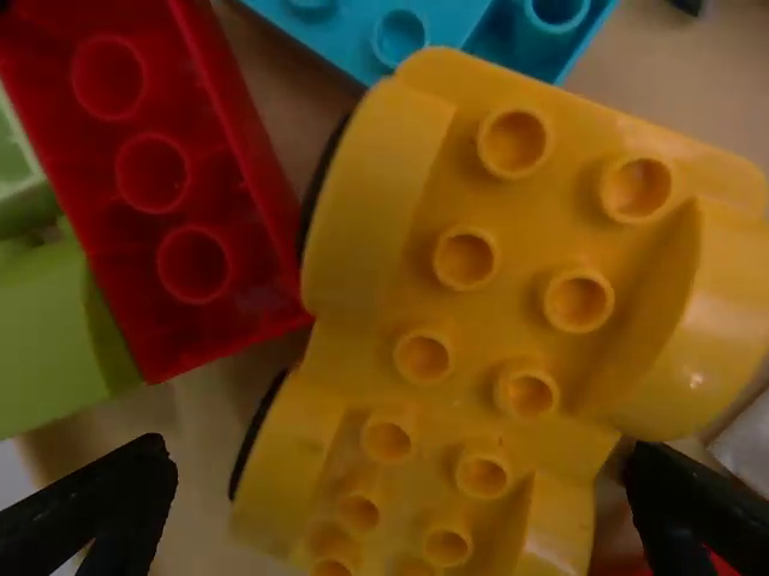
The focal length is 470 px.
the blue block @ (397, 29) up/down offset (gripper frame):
up by 7.8 cm
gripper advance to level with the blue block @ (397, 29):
1.2 cm
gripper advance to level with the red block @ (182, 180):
1.0 cm
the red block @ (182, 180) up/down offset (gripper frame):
up by 5.5 cm
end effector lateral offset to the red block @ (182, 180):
left by 3.7 cm
